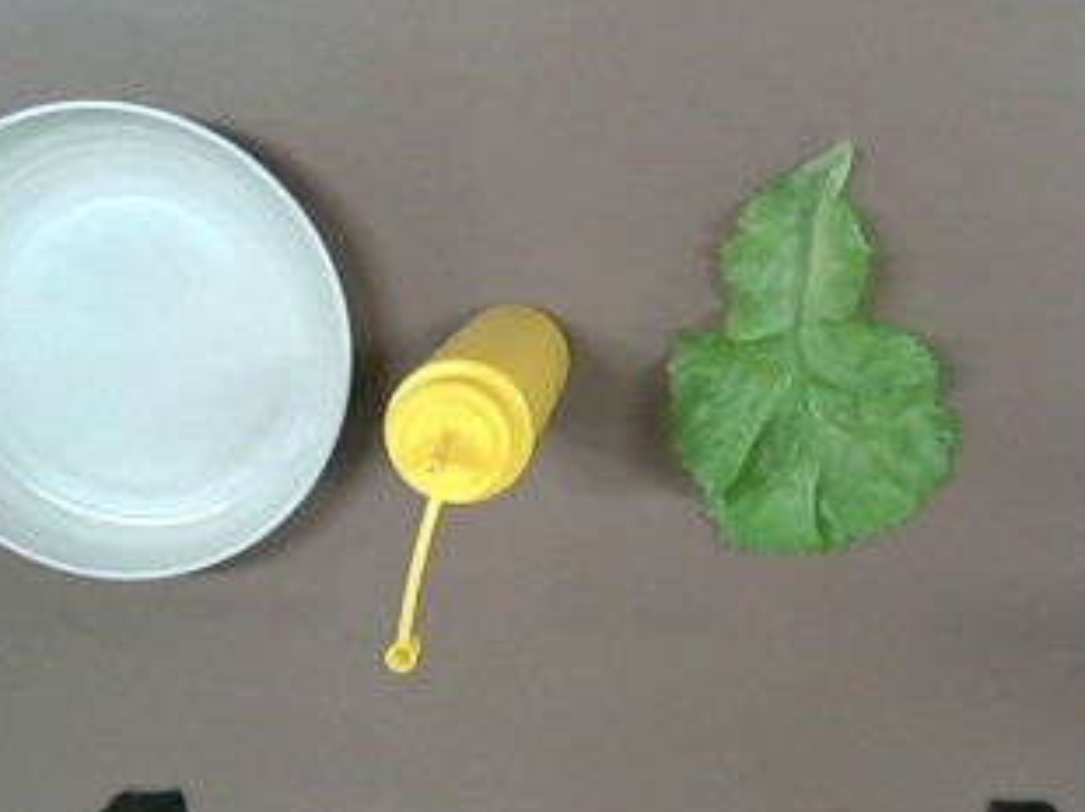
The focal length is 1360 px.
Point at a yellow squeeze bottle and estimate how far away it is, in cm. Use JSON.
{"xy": [481, 404], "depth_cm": 42.3}
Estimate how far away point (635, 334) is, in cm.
57.0
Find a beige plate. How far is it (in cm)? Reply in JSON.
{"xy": [110, 337], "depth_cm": 57.1}
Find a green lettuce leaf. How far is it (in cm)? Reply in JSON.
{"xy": [810, 386], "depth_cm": 55.4}
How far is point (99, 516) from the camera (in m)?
0.579
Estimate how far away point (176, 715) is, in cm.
60.4
